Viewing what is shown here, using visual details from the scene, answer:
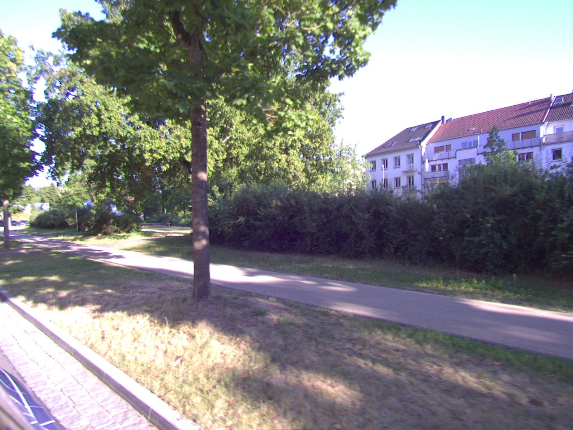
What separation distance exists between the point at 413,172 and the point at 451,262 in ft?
166

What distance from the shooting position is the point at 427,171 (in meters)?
53.2

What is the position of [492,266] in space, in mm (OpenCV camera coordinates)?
(3970, 966, 6697)

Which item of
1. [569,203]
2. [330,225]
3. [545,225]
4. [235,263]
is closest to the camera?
[569,203]

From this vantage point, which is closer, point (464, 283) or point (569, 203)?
point (569, 203)

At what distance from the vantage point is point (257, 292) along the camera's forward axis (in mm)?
9063

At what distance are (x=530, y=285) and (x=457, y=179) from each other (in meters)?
47.4

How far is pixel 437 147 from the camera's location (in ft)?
177

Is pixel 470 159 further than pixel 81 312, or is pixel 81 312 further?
pixel 470 159

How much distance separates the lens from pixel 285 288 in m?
9.40

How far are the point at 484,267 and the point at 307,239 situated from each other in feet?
15.7

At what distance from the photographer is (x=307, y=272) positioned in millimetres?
10952

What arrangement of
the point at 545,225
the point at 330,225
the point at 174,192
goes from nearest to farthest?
the point at 545,225 → the point at 330,225 → the point at 174,192

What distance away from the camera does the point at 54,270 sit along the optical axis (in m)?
15.6

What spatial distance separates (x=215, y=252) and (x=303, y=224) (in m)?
4.88

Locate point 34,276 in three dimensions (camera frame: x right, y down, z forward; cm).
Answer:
(-990, 234, 1451)

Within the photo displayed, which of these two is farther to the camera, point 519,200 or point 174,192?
point 174,192

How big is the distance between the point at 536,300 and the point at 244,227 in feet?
29.7

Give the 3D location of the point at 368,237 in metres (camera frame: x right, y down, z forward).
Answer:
(2.10, 0.56, 9.04)

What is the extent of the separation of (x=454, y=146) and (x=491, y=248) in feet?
163

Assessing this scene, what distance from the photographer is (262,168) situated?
624 cm

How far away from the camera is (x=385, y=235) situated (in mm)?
9601

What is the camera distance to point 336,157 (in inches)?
665
